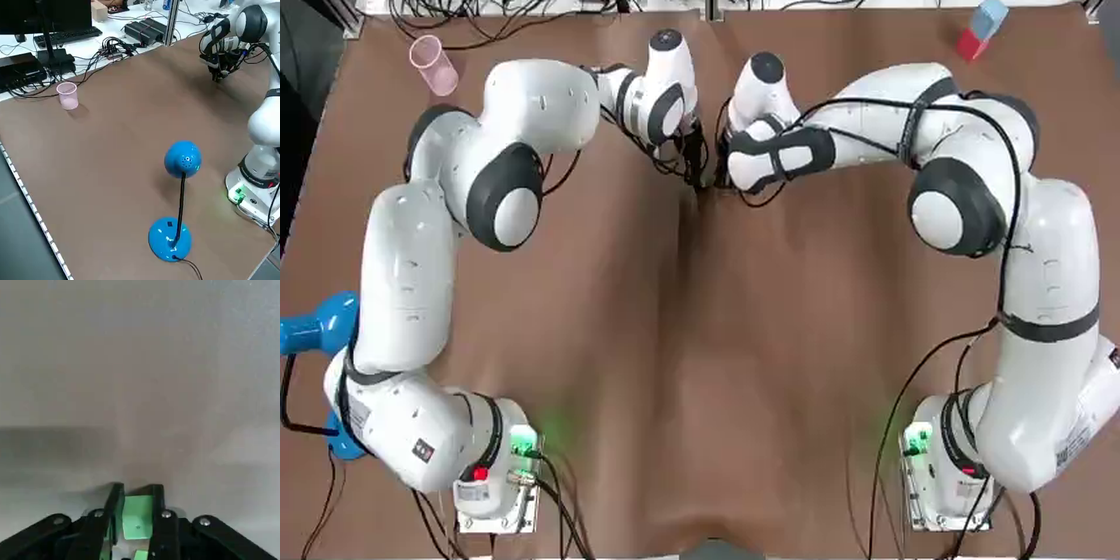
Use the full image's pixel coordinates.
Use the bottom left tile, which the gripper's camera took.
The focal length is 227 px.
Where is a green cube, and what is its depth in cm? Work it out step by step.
Pixel: (137, 522)
Opposite edges: (137, 495), (137, 539)
Size in the image = 539 - 495 = 44 px
Real size ~ 2.7 cm
Distance = focal length * real size / size in the image = 227 * 2.7 / 44 = 13.9 cm
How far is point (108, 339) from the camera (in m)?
0.12
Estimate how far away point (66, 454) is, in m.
0.15
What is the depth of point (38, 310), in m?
0.12
